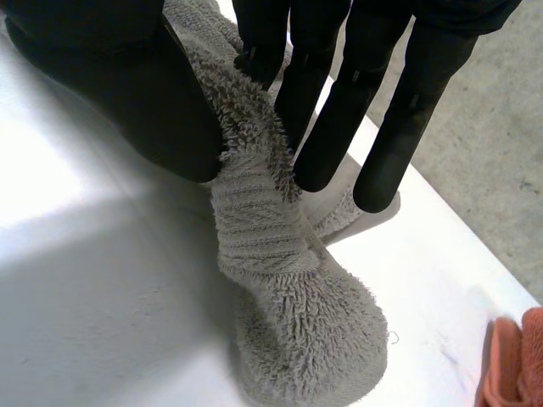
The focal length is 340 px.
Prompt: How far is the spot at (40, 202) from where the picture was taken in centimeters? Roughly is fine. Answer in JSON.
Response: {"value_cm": 13}

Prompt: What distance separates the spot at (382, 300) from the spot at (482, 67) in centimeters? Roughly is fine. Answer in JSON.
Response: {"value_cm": 46}

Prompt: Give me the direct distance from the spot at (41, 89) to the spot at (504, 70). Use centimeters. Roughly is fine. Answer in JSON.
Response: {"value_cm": 60}

